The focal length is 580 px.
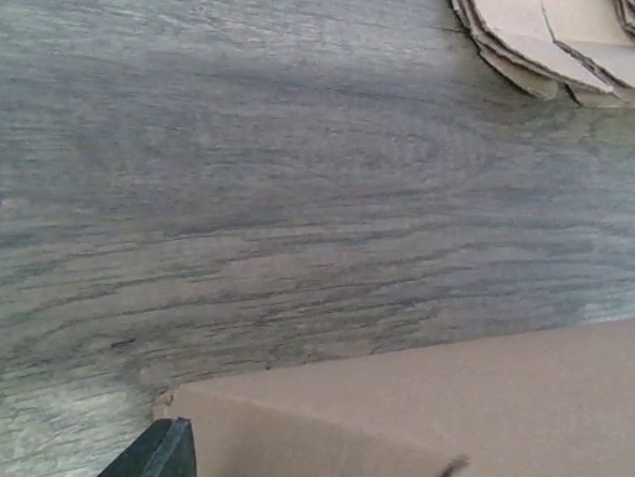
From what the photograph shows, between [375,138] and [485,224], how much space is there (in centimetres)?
6.7

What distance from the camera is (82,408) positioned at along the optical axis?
7.19 inches

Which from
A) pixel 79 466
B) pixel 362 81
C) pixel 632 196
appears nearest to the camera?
pixel 79 466

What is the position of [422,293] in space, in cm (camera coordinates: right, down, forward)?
(4.5, 2.4, 25.1)

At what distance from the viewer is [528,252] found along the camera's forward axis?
28.3cm

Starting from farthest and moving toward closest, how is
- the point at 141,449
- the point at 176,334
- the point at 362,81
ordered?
the point at 362,81
the point at 176,334
the point at 141,449

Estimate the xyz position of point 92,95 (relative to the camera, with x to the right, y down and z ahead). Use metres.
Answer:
(-0.085, -0.054, 0.214)

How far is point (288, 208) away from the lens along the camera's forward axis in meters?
0.235

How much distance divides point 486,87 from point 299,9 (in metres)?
0.107

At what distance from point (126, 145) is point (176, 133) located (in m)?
0.020

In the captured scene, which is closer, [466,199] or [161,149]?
[161,149]

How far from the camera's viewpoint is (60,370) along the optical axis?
0.183 meters

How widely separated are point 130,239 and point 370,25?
0.161 metres

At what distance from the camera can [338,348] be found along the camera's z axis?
226 mm

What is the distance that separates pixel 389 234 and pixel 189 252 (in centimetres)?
8.9

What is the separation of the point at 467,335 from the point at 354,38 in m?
0.148

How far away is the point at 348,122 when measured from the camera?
0.854ft

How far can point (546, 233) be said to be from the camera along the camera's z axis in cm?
29.2

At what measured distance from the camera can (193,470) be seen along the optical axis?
0.313ft

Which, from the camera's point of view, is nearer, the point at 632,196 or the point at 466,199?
the point at 466,199

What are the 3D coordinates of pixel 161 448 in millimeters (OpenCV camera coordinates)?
(-22, 29, 79)

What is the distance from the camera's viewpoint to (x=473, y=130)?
29.1 centimetres

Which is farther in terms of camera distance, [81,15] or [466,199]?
[466,199]
